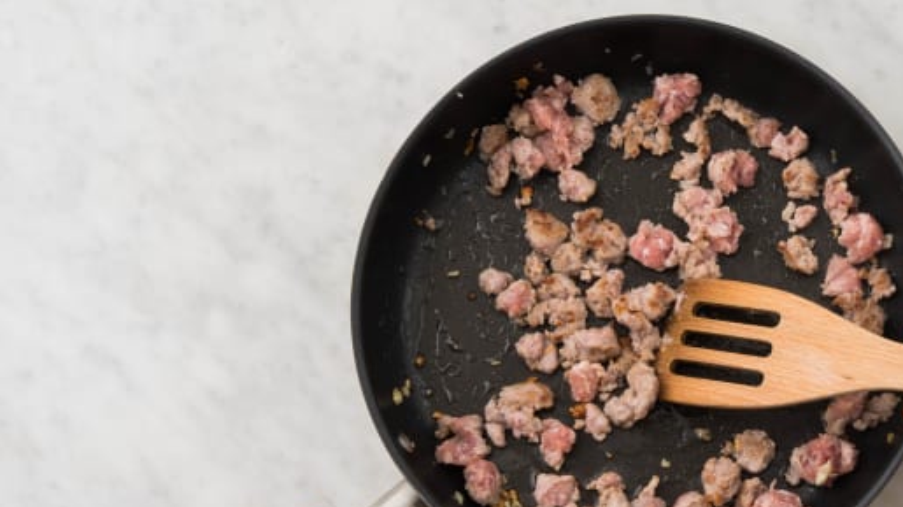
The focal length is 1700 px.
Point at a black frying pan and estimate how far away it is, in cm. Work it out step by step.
Position in the image: (488, 232)
Opposite edges: (367, 400), (893, 148)
Size in the image = √((893 − 367)² + (400 − 148)²) = 583 px
Real size ≈ 29.8 cm
Distance = focal length × real size / size in the image = 1700 × 29.8 / 583 = 86.9 cm
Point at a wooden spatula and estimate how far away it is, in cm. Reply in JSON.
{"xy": [851, 357], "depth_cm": 79.5}
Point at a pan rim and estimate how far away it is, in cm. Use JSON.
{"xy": [377, 214], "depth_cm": 83.8}
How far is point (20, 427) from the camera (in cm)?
90.2
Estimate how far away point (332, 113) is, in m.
0.90
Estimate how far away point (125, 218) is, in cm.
90.6
